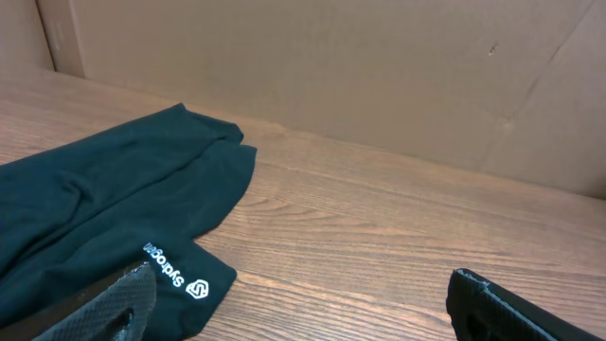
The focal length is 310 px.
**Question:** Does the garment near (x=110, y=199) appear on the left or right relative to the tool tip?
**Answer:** Left for the garment near (x=110, y=199).

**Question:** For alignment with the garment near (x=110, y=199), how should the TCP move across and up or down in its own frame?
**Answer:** You'd move 20.1 centimetres to the left and 9.3 centimetres down.

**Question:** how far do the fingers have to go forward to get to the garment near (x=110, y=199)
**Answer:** Around 20.0 centimetres to go.

